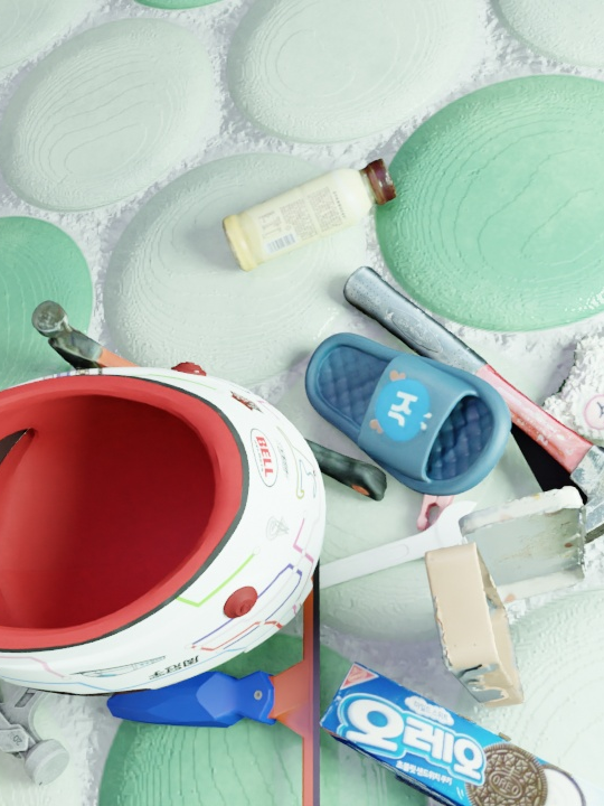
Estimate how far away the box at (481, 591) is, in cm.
67.9
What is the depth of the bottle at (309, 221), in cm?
97.1
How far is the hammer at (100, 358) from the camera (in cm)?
89.7
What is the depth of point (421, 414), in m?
0.805
